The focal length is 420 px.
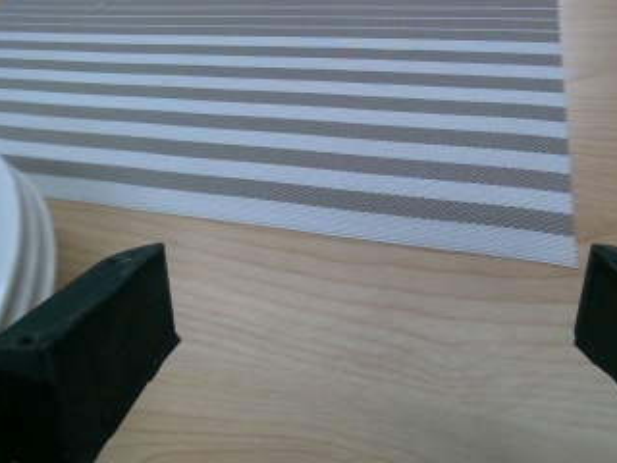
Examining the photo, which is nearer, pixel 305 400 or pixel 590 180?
pixel 305 400

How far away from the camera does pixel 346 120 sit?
0.729 ft

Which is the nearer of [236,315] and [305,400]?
[305,400]

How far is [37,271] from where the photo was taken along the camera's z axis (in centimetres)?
14.4

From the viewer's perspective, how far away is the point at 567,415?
127mm

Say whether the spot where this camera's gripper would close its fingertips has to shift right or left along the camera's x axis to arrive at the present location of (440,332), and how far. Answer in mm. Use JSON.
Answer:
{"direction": "right", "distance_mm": 31}

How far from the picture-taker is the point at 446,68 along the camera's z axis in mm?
233

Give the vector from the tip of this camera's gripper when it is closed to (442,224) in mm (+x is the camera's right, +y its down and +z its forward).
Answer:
(40, -9, 64)

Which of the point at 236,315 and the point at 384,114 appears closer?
the point at 236,315

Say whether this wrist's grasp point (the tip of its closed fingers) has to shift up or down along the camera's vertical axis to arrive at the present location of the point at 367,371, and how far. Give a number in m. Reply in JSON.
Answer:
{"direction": "down", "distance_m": 0.043}

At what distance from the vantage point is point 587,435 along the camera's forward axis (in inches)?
4.84

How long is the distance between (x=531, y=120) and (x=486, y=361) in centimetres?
12.5

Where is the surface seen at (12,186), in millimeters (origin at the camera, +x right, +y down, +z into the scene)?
(-106, -16, 158)

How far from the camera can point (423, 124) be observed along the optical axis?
0.210 m

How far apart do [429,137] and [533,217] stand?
0.209 ft

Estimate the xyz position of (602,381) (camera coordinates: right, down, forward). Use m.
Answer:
(0.097, 0.049, 0.130)

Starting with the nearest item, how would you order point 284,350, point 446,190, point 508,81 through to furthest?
point 284,350 → point 446,190 → point 508,81

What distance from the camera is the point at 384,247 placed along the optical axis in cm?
17.4

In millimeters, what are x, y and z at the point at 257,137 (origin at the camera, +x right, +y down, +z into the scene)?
(-27, -50, 226)

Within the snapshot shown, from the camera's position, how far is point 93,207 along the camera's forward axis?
21.8 centimetres

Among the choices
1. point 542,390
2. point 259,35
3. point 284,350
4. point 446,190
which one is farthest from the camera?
point 259,35

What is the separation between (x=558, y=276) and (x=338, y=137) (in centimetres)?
12.1

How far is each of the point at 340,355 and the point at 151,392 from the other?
0.071 meters

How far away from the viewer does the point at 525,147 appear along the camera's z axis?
0.190 meters

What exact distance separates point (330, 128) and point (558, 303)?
135 millimetres

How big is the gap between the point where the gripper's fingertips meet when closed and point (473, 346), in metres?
0.063

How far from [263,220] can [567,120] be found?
155mm
